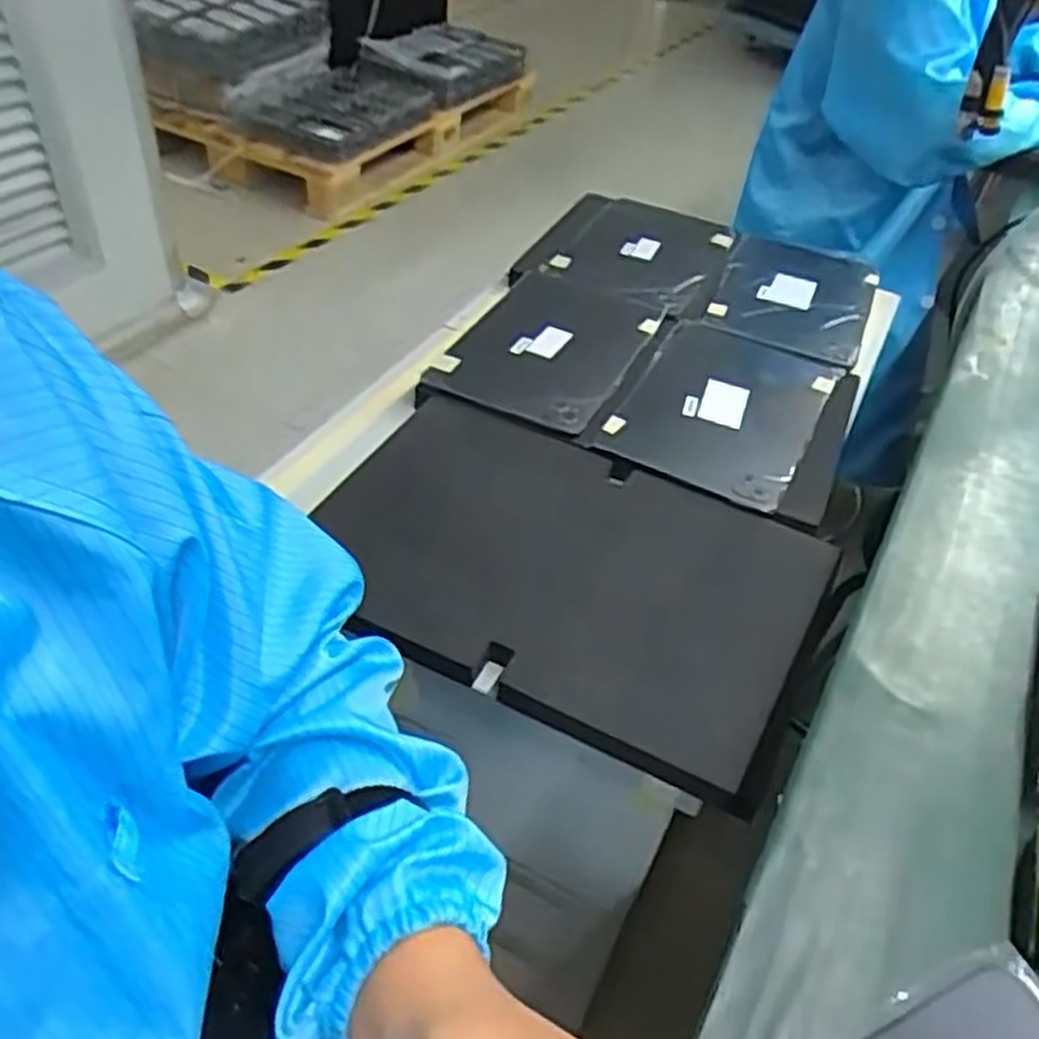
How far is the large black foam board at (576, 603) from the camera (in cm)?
68.4
